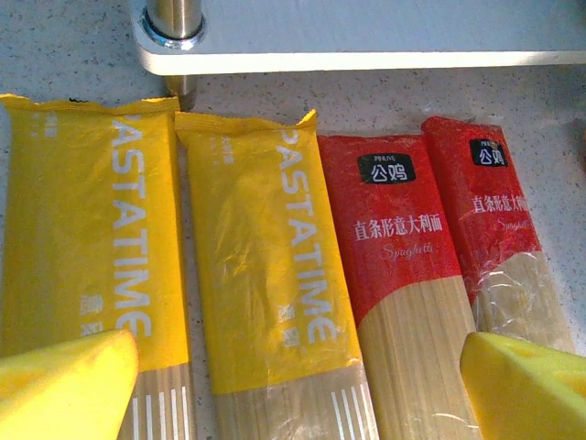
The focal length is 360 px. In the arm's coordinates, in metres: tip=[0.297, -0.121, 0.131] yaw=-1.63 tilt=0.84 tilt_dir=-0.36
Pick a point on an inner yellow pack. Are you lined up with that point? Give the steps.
Inner yellow pack: pixel (279, 323)
Where the gripper would land, going straight down: (239, 343)
Offset right in the image: about 0.020 m
Offset up in the image: about 0.011 m
Image right, in the arm's axes = (cos(yaw), sin(yaw)) = (cos(-1.63), sin(-1.63)) = (-0.059, -0.998)
Image up, in the arm's axes = (-sin(yaw), cos(yaw)) = (0.998, -0.059)
Move = offset right * image right + offset up * image up = 0.020 * (-0.059, -0.998) + 0.011 * (0.998, -0.059) = (0.010, -0.021) m
New position = tip + move = (0.297, -0.121) + (0.010, -0.021) = (0.307, -0.142) m
Distance to move = sqrt(0.010^2 + (-0.021)^2) = 0.023 m
Lined up (within 0.02 m)? 0.023 >= 0.02, so no
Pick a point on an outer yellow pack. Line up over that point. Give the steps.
Outer yellow pack: pixel (92, 247)
Where the gripper would land, going straight down: (239, 343)
Offset right in the image: about -0.074 m
Offset up in the image: about 0.044 m
Image right, in the arm's axes = (cos(yaw), sin(yaw)) = (cos(-1.63), sin(-1.63)) = (-0.059, -0.998)
Image up, in the arm's axes = (-sin(yaw), cos(yaw)) = (0.998, -0.059)
Move = offset right * image right + offset up * image up = -0.074 * (-0.059, -0.998) + 0.044 * (0.998, -0.059) = (0.048, 0.071) m
New position = tip + move = (0.297, -0.121) + (0.048, 0.071) = (0.345, -0.050) m
Distance to move = sqrt(0.048^2 + 0.071^2) = 0.086 m
Already lined up (within 0.02 m)? 0.086 >= 0.02, so no
